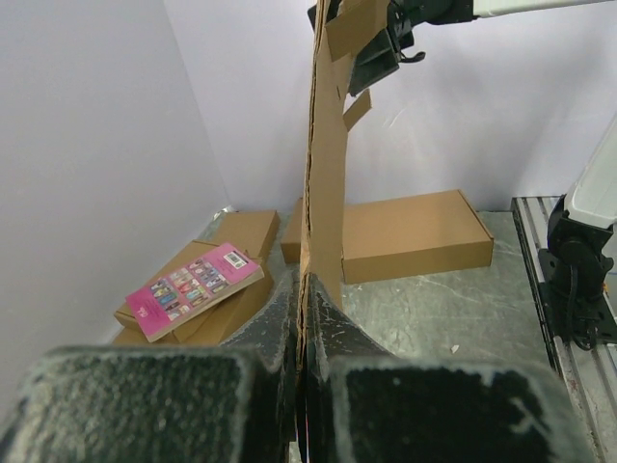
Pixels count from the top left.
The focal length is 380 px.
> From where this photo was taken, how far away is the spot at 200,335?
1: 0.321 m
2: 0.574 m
2
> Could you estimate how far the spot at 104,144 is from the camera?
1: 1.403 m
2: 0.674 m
2
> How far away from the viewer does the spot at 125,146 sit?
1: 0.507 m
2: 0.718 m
2
